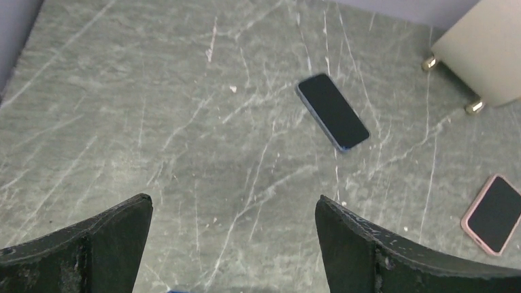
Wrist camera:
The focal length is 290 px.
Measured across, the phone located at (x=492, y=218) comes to 3.3 inches.
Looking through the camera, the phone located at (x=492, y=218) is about 20.0 inches away.
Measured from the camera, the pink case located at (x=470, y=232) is 19.2 inches away.
